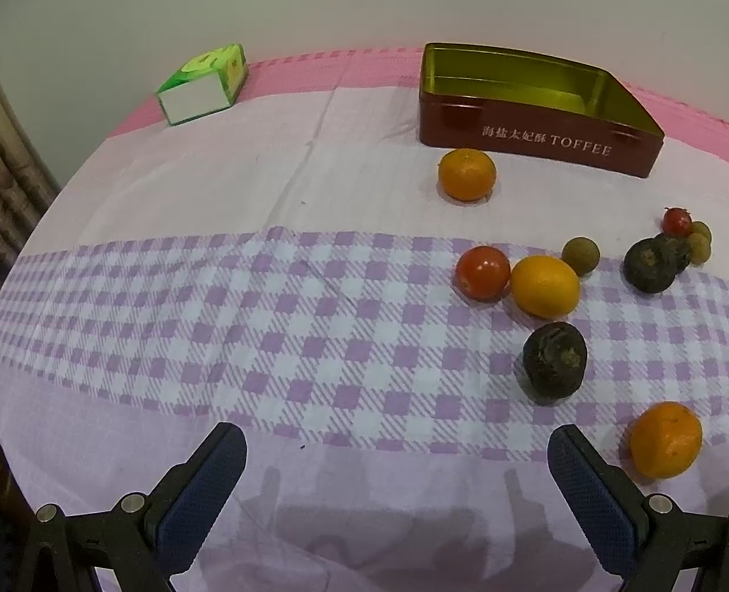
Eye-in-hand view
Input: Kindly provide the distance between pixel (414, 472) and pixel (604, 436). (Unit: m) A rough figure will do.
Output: 0.10 meters
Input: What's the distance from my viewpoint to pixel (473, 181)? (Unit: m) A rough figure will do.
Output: 0.22 meters
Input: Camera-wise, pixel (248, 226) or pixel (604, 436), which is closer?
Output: Pixel (604, 436)
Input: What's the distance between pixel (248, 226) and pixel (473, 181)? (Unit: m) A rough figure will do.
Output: 0.16 meters
